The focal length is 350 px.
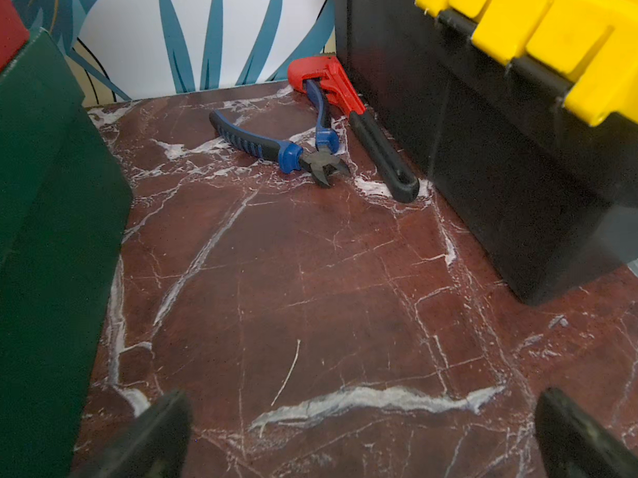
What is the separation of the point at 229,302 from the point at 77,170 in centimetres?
11.5

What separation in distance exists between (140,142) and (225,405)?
0.812 feet

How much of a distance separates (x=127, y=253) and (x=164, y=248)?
2.4 cm

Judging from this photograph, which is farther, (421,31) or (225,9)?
(225,9)

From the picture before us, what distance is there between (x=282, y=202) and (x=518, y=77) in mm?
187

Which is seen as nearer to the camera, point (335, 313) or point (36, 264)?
point (36, 264)

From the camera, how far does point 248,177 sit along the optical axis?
30.0 centimetres

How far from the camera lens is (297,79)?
0.366 m

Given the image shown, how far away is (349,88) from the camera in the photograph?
35.0cm

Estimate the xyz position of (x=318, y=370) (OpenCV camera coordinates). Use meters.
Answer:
(0.001, 0.066, 0.200)

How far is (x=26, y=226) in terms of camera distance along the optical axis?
177mm

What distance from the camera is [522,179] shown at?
16.8 cm

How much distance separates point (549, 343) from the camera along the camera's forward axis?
194mm

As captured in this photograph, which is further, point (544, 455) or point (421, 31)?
point (421, 31)

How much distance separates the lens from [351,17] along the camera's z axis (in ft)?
1.056

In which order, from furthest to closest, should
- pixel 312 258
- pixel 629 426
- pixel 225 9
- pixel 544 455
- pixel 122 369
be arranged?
pixel 225 9 → pixel 312 258 → pixel 122 369 → pixel 629 426 → pixel 544 455

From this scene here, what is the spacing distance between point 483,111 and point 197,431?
0.215 metres

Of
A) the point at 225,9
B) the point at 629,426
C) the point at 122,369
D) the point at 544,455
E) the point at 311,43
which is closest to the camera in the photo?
the point at 544,455

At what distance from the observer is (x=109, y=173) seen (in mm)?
262

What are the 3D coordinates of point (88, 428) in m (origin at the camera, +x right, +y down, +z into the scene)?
(-0.112, 0.086, 0.197)

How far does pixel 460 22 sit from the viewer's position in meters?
0.150

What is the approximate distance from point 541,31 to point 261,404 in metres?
0.203

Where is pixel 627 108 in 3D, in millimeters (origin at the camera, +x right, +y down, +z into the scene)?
(100, -39, 99)
